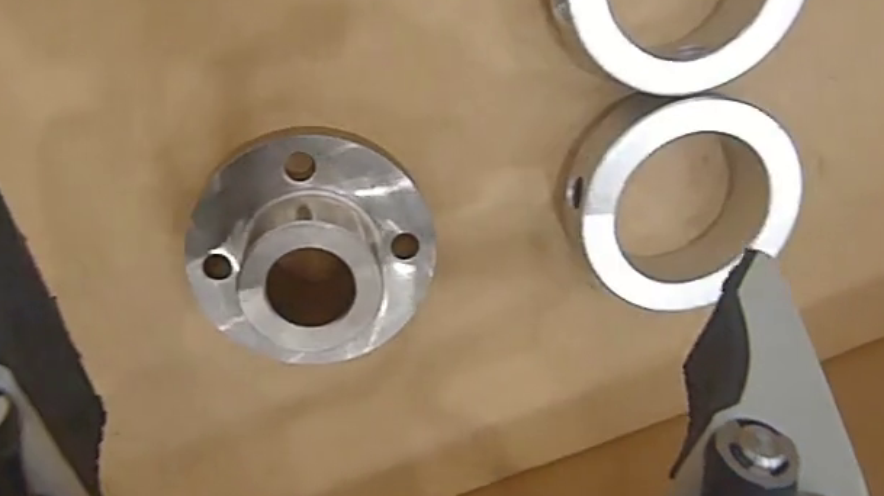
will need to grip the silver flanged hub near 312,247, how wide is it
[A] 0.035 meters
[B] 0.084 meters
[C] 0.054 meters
[C] 0.054 meters
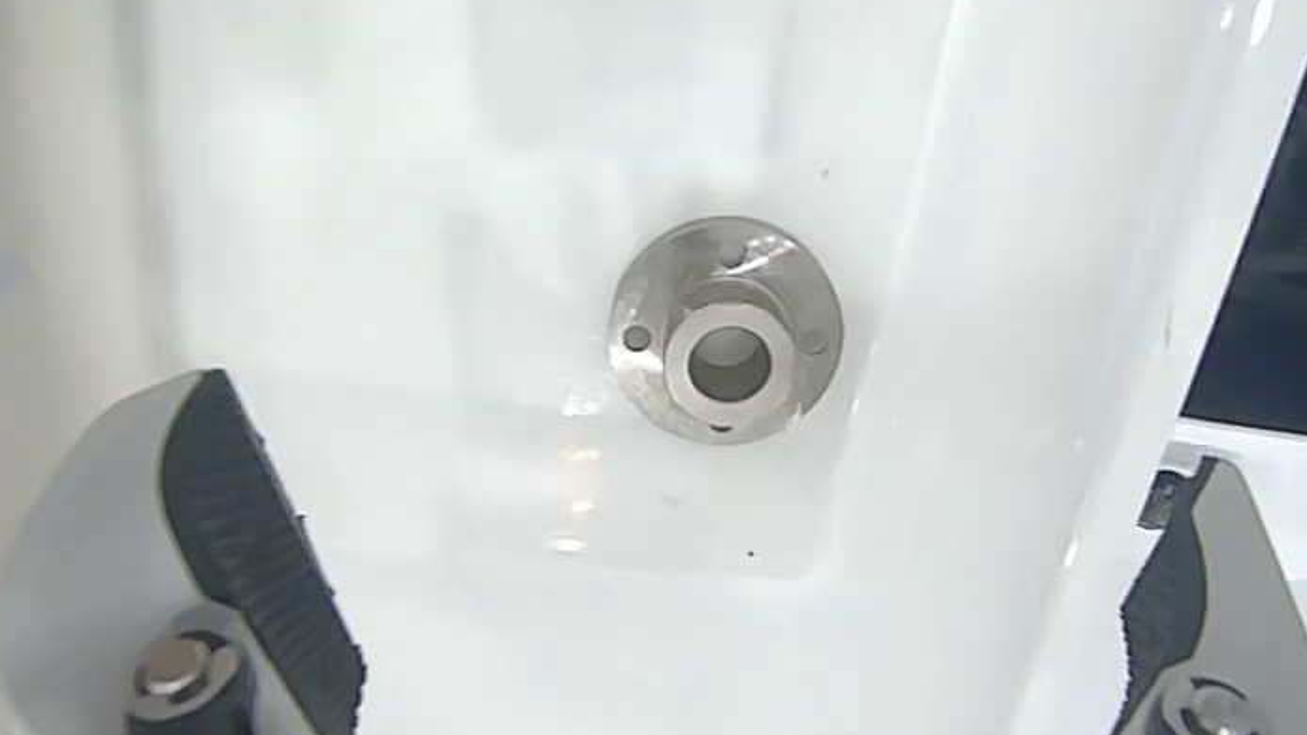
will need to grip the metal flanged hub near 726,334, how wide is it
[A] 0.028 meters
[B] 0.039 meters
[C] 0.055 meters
[C] 0.055 meters
